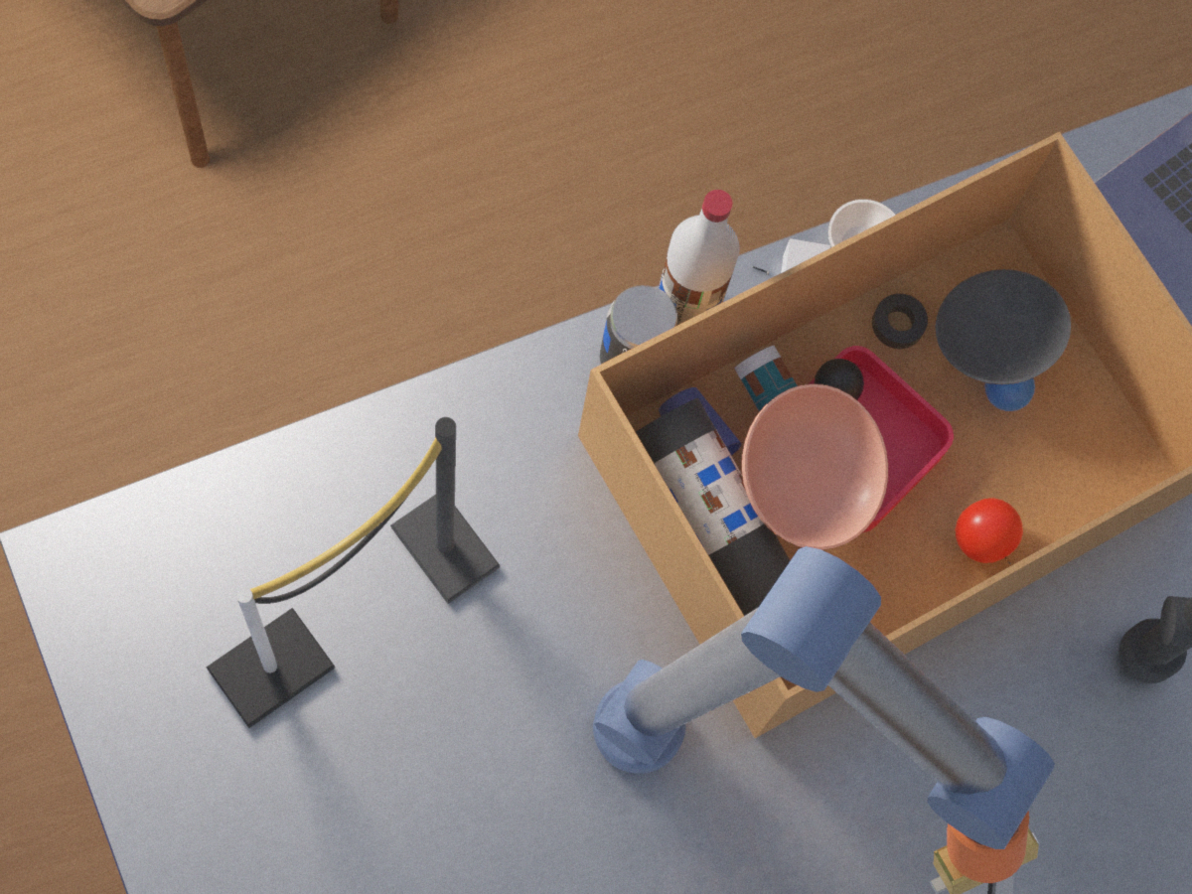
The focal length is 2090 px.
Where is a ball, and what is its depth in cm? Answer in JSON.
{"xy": [841, 376], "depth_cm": 235.2}
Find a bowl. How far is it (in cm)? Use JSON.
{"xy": [815, 467], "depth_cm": 232.0}
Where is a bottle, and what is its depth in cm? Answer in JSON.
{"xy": [701, 258], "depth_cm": 225.4}
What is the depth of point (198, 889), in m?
2.22
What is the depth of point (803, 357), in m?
2.45
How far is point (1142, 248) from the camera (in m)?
2.52
